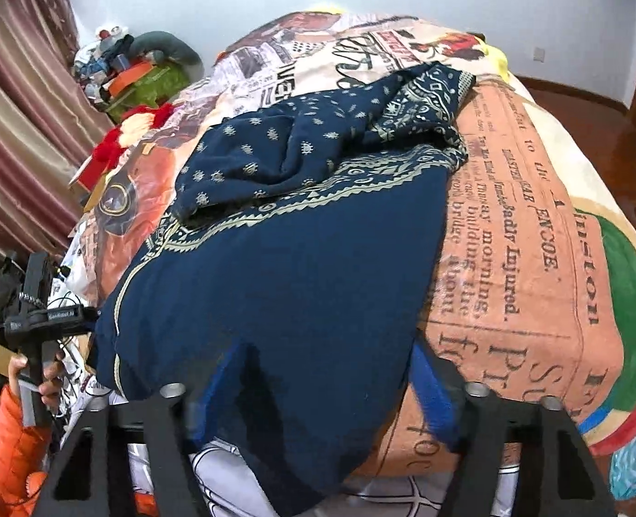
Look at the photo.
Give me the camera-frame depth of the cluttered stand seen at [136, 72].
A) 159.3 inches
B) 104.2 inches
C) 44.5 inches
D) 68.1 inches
C)
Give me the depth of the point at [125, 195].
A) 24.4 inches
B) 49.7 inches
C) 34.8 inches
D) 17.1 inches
D)
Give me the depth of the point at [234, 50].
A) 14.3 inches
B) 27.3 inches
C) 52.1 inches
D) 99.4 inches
B)
